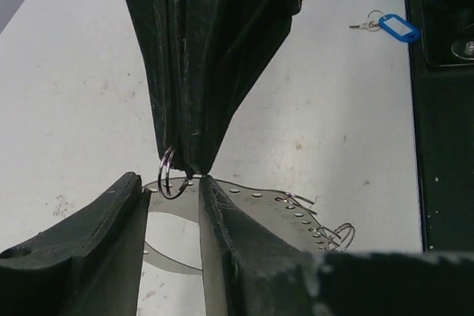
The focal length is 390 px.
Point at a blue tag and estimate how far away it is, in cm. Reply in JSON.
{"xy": [393, 23], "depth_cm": 41.1}
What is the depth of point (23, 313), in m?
0.047
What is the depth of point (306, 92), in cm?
40.5
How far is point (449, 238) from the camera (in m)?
0.279
